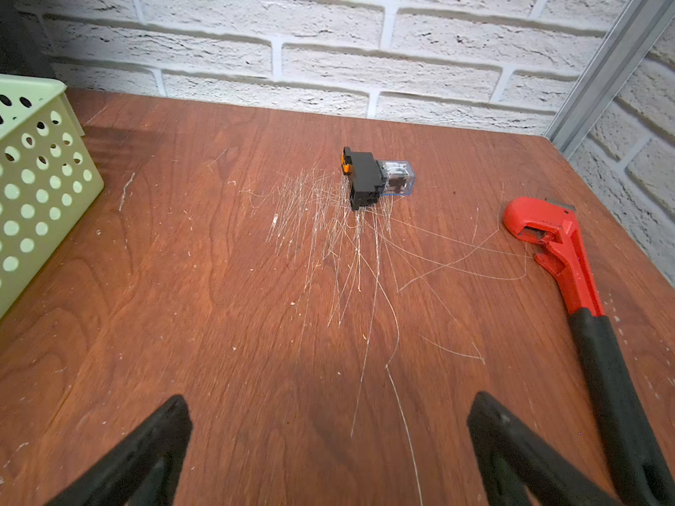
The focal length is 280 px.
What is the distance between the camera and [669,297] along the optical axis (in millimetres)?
245

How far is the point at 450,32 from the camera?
0.354 m

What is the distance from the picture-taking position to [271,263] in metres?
0.222

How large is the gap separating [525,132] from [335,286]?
0.419 m

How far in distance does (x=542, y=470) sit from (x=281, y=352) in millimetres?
142

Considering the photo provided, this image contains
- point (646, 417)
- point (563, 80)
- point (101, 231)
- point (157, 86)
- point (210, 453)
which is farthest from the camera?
point (157, 86)

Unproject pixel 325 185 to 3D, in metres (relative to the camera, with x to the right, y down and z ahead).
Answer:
(-0.013, -0.064, 0.291)

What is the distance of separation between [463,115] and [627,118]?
0.635ft

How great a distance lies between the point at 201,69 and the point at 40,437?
414 millimetres

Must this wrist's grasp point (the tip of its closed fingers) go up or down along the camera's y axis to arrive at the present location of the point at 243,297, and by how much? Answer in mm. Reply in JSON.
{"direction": "up", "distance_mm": 20}

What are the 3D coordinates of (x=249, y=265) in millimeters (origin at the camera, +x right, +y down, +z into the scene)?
(-68, 9, 219)

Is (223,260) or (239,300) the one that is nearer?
(239,300)

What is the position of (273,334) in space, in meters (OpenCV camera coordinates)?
(-0.042, 0.050, 0.187)

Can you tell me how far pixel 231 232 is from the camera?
23.9 centimetres

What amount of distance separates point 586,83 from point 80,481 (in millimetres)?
565

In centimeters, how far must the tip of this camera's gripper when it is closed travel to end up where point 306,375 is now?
8.1

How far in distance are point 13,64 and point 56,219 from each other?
224 millimetres

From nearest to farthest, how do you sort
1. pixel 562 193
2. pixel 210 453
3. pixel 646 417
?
pixel 210 453 → pixel 646 417 → pixel 562 193

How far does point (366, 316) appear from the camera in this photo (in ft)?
0.655

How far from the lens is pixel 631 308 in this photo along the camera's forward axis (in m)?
0.233

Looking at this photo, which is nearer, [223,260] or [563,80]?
[223,260]

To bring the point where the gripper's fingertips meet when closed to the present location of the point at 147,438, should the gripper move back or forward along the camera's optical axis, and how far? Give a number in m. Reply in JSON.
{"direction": "back", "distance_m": 0.021}

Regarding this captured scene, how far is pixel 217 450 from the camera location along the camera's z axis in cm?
14.5

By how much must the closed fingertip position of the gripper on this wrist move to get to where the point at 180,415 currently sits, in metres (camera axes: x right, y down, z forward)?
(-0.051, -0.001, -0.004)

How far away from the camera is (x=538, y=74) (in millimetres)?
380

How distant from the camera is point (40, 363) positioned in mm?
169

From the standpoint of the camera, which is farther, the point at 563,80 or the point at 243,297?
the point at 563,80
